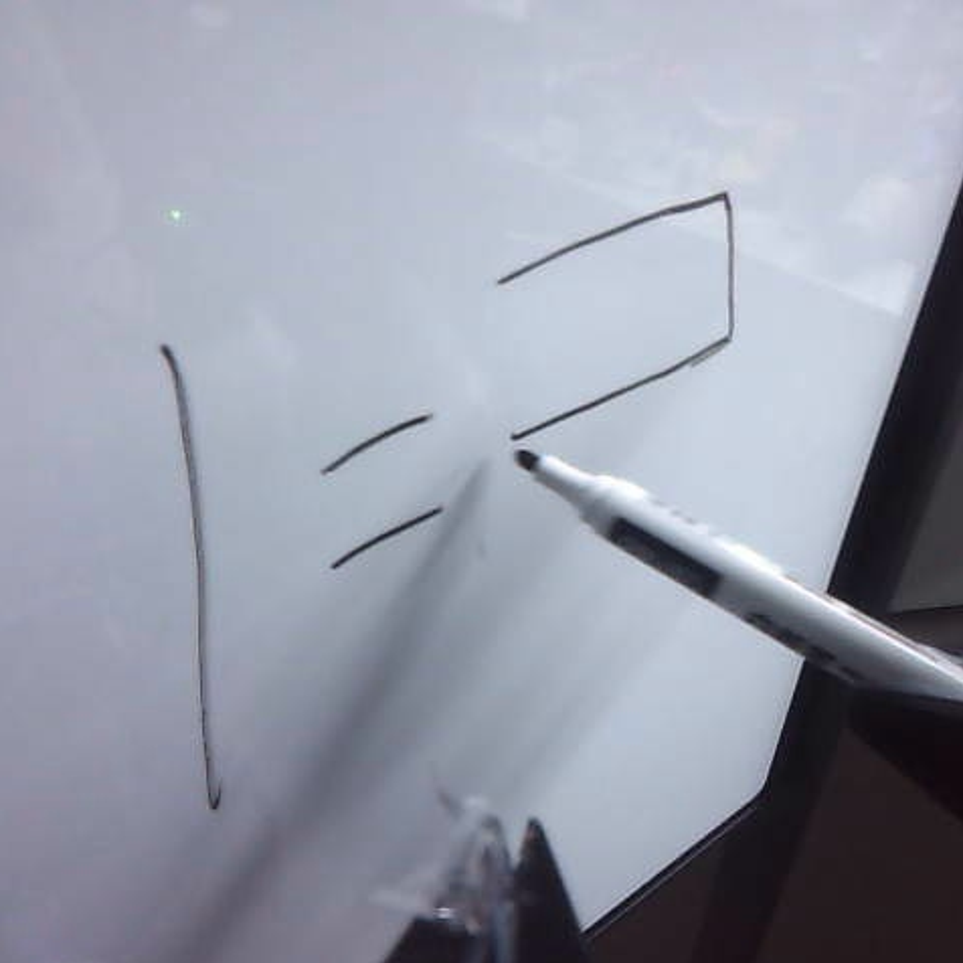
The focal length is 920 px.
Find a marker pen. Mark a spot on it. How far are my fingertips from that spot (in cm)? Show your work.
Where the fingertips would meet: at (505, 856), depth ≈ 9.5 cm
Marker pen: at (725, 571), depth ≈ 20.7 cm
Forward = object depth - fingertip depth = 20.7 - 9.5 = 11.2 cm
Right of the fingertips ≈ 3.8 cm
Down from the fingertips ≈ -1.9 cm
Distance = sqrt(forward^2 + right^2 + down^2) = sqrt(11.2^2 + 3.8^2 + (-1.9)^2) = 12.0 cm
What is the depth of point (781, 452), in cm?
33.5
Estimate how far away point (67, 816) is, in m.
0.20
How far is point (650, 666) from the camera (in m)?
0.35
